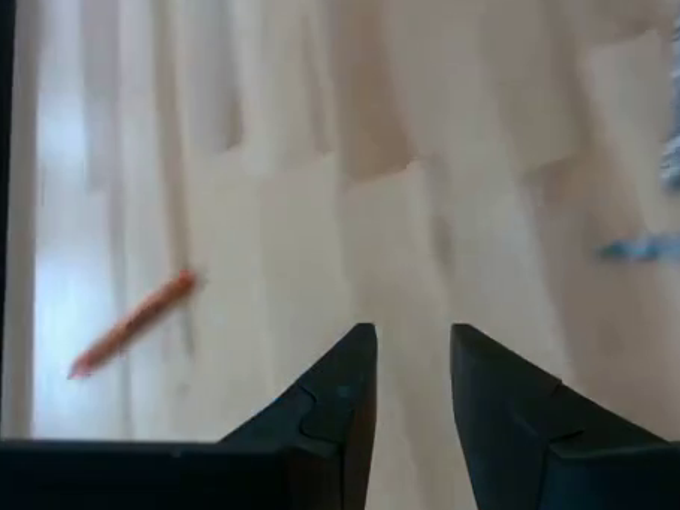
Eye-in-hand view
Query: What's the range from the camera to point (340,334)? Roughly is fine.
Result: 23 centimeters
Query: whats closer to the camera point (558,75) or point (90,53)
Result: point (558,75)
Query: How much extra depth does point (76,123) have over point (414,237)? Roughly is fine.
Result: 11 centimeters
